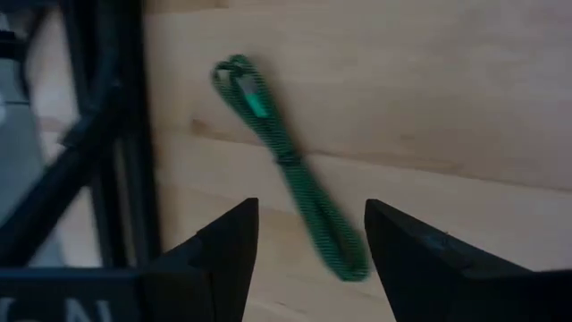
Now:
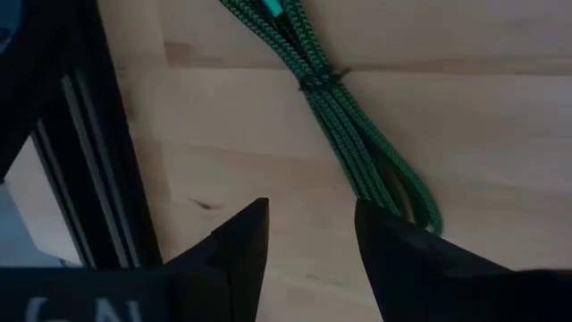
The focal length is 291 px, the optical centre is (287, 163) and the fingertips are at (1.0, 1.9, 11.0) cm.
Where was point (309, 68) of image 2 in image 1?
[281, 151]
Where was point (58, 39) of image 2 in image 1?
[120, 114]
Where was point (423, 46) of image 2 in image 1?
[354, 143]
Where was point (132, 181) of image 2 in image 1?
[151, 213]
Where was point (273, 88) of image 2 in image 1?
[258, 160]
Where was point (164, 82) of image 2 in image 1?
[187, 146]
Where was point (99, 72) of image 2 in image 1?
[142, 134]
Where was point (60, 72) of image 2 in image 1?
[117, 134]
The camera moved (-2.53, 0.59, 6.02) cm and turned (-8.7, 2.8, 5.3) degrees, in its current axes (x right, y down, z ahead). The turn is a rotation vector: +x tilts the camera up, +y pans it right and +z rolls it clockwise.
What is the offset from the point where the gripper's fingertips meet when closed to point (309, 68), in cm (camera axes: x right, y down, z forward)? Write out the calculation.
Same point in image 1: (281, 151)
Lens distortion: small
Without the rotation = (281, 151) rotated by (8.7, -2.8, -5.3) degrees = (263, 107)
Parallax in x = 263 - 309 = -46 px
Pixels from centre = 263 - 287 = -24 px
Depth = (focal length * move right - pixels from centre * move ahead) / parallax = (291 * (-2.53) - (-24) * 6.02) / (-46) = (-736.23 - (-144.48)) / (-46) = -591.75 / (-46) = 12.9 cm
Right of the camera = (x - centre x) * depth / focal length = (309 - 287) * 12.9 / 291 = 1.0 cm
Down from the camera = (y - centre y) * depth / focal length = (68 - 163) * 12.9 / 291 = -4.2 cm
From the fingertips = (right, down, depth) - fingertips = (1.0, -4.2, 12.9) - (1.0, 1.9, 11.0) = (0.0, -6.1, 1.9) cm
Would closing now pinch that exact spot? no
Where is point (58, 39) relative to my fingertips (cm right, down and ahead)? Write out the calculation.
Same point in image 1: (120, 114)
Lens distortion: small
Without the rotation = (120, 114) rotated by (8.7, -2.8, -5.3) degrees = (88, 82)
Parallax in y = 82 - 39 = 43 px
Pixels from centre = 82 - 163 = -81 px
Depth = (focal length * move down - pixels from centre * move ahead) / parallax = (291 * 0.59 - (-81) * 6.02) / 43 = (171.69 - (-487.62)) / 43 = 659.31 / 43 = 15.3 cm
Right of the camera ≈ -12.3 cm
Down from the camera ≈ -6.6 cm
From the fingertips = (right, down, depth) - fingertips = (-12.3, -6.6, 15.3) - (1.0, 1.9, 11.0) = (-13.3, -8.5, 4.3) cm
Would closing now pinch that exact spot? no
